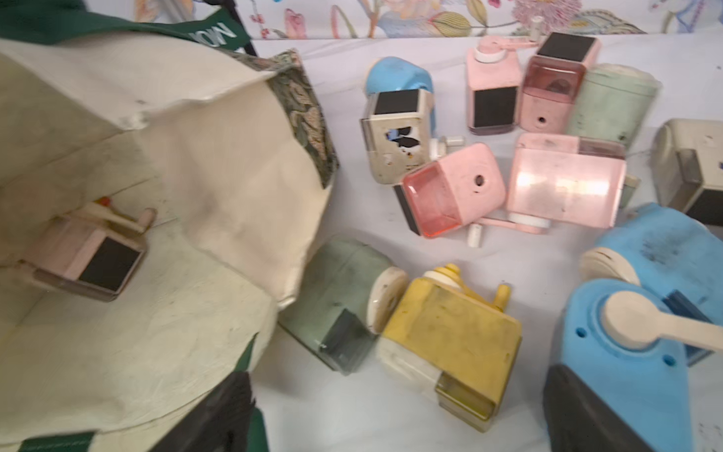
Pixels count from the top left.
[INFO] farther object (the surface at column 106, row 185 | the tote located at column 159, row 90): surface at column 106, row 185
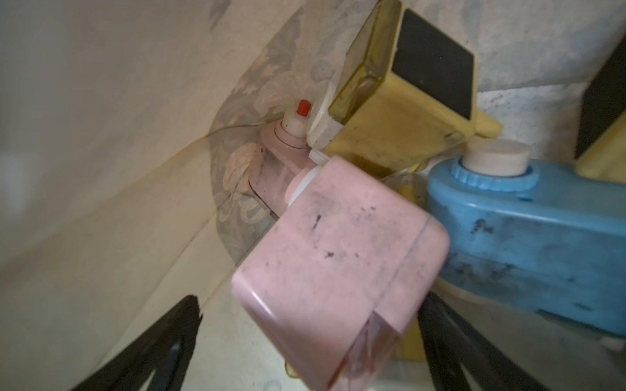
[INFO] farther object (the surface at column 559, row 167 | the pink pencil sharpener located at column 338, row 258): surface at column 559, row 167
